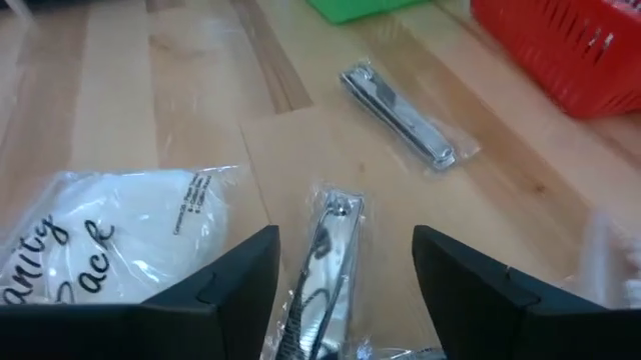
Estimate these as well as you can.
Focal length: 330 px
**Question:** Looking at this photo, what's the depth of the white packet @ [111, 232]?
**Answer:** 0.117 metres

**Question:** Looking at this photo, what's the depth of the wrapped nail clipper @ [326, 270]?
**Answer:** 0.123 metres

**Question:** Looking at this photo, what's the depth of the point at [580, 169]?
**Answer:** 0.154 metres

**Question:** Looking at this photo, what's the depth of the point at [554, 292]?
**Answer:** 0.063 metres

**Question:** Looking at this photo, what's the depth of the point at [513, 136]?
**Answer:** 0.168 metres

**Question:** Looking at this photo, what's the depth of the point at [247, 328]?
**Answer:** 0.072 metres

